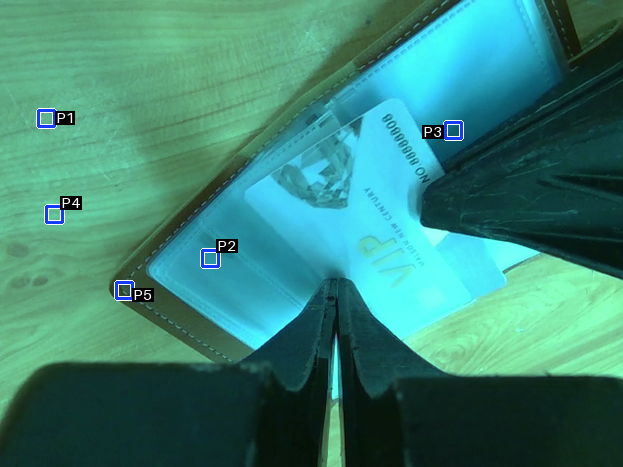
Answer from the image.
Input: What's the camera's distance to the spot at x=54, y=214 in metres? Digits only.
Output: 0.125
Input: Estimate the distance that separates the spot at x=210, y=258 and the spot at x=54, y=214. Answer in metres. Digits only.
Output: 0.045
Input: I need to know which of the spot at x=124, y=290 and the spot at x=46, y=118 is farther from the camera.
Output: spot at x=124, y=290
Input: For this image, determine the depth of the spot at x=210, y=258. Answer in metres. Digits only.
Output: 0.135
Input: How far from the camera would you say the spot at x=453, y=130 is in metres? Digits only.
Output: 0.128
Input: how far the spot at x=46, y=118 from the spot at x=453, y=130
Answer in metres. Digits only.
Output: 0.115
